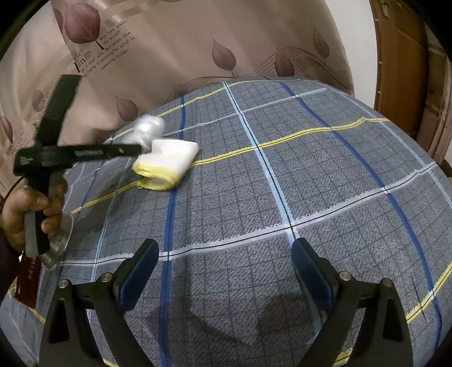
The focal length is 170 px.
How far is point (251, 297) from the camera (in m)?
0.10
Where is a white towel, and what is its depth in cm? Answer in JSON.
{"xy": [162, 168], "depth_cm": 16.9}
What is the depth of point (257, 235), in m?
0.13
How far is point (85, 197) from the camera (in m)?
0.25
